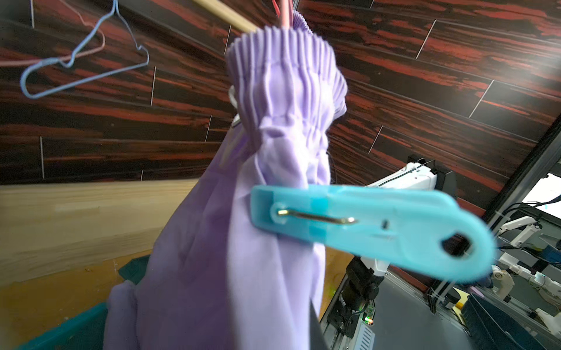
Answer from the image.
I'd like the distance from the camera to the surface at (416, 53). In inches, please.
It's roughly 26.2 inches from the lens.
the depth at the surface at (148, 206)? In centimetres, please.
Its depth is about 60.2 centimetres.
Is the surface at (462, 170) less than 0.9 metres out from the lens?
Yes.
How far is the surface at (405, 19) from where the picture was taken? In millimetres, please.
Maybe 668 millimetres.
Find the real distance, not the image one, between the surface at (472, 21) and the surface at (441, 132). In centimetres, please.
The distance is about 31.1 centimetres.
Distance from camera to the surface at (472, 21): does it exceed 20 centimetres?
Yes.
